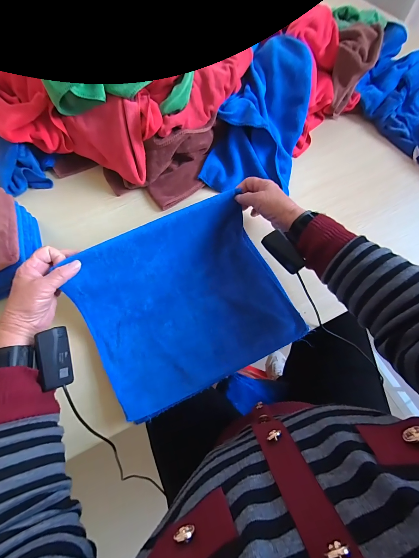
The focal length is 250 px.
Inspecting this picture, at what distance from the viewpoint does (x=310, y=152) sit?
1.882 feet

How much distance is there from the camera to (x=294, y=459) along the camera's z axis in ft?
0.694

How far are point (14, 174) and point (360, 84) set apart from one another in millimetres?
885

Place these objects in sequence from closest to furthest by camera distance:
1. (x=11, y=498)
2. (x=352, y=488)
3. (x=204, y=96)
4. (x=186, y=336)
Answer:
(x=352, y=488), (x=11, y=498), (x=186, y=336), (x=204, y=96)

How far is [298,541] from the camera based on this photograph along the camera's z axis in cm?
16.1

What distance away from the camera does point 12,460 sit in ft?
0.774

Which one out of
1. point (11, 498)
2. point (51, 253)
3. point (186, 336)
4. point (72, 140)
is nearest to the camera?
point (11, 498)

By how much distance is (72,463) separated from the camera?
37.0 centimetres

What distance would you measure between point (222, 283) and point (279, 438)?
250 mm

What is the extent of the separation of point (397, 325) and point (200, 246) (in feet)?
0.993

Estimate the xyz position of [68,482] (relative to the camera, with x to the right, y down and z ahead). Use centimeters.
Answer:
(-15.6, 22.5, 27.1)

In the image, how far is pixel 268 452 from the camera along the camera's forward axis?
0.740ft

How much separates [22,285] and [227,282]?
11.72 inches

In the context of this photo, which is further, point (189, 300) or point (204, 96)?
point (204, 96)

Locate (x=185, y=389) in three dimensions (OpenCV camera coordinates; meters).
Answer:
(-0.036, 0.167, 0.369)

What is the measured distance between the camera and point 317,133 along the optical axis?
0.593 meters

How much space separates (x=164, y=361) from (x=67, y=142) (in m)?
0.529

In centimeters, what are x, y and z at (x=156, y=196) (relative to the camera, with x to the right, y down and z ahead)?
(-11.6, -18.0, 53.4)

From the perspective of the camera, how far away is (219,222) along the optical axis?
44.2cm

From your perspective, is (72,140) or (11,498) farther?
(72,140)

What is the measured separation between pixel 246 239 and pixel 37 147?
521 mm

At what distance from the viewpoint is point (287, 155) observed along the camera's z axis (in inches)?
21.62

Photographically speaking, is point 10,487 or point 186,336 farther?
point 186,336
